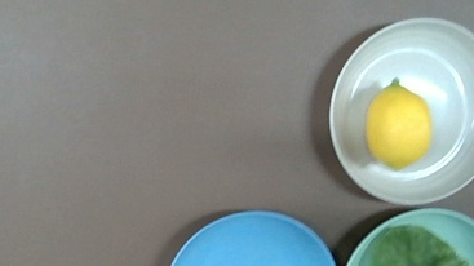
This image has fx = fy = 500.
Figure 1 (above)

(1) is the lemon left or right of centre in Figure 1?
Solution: Right
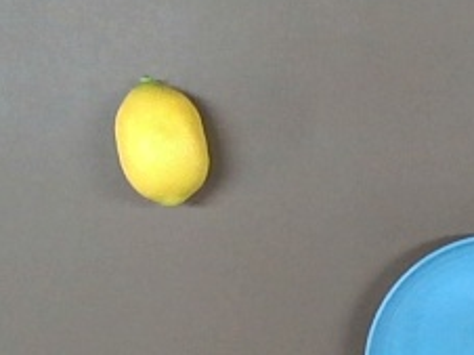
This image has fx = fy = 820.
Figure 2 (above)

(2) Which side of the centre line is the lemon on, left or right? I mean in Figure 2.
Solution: Left
